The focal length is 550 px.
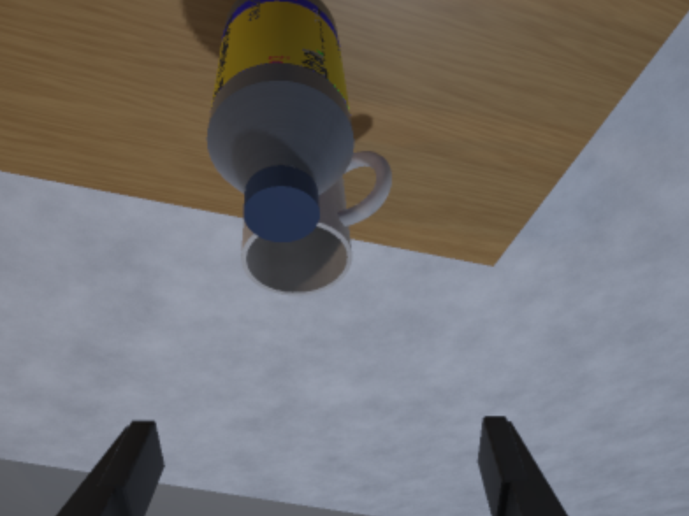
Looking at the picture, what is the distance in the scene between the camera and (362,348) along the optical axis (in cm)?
56.4

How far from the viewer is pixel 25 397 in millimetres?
579

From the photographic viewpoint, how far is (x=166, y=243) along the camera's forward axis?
437mm

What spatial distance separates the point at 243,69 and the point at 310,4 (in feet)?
0.256

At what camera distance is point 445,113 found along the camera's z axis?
0.368 metres

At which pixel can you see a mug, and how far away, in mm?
[320, 248], 380 mm

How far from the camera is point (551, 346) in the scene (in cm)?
59.2

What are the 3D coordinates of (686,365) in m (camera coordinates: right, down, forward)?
(0.412, 0.130, 0.649)

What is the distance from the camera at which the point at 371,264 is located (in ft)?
1.551

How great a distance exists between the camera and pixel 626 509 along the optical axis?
1035 millimetres

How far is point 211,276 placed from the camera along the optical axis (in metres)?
0.468

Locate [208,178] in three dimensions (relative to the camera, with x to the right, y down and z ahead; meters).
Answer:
(-0.095, -0.056, 0.393)

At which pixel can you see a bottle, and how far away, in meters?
[280, 109], 0.226 meters

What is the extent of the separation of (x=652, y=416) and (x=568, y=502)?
0.317 meters
